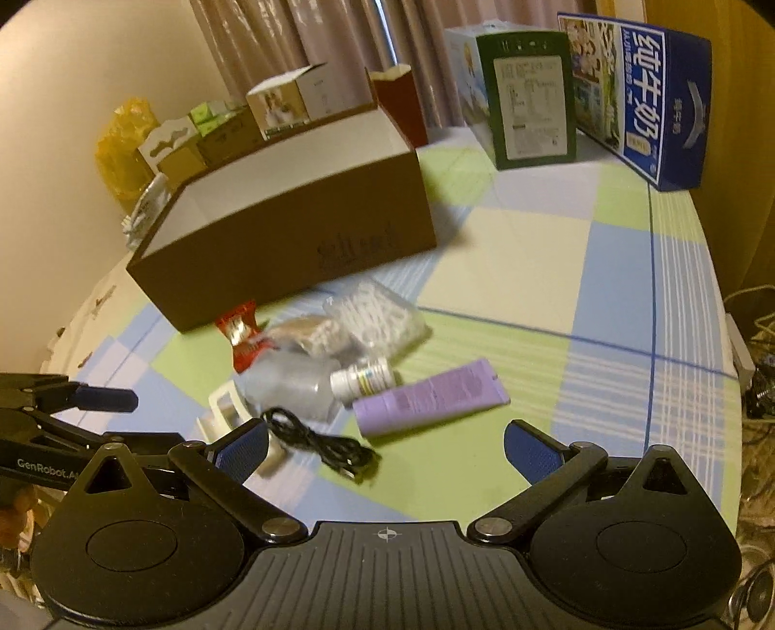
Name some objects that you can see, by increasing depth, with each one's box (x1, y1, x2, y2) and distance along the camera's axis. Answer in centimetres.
black coiled cable: [260, 407, 378, 481], 24.3 cm
purple tube: [353, 359, 510, 437], 26.3 cm
clear plastic bottle: [238, 349, 341, 422], 28.7 cm
clear plastic bag: [265, 315, 353, 358], 29.6 cm
clear plastic bag: [323, 279, 428, 358], 30.7 cm
brown cardboard box: [127, 104, 436, 331], 32.5 cm
red snack wrapper: [216, 300, 278, 373], 34.0 cm
green carton box: [445, 21, 576, 170], 36.2 cm
brown cardboard box: [368, 64, 428, 149], 49.2 cm
brown cardboard box: [246, 63, 344, 138], 56.0 cm
clear plastic bag: [122, 173, 171, 251], 105.0 cm
brown cardboard box: [158, 134, 207, 191], 107.7 cm
yellow plastic bag: [95, 97, 159, 215], 120.8 cm
brown cardboard box: [198, 107, 265, 166], 122.1 cm

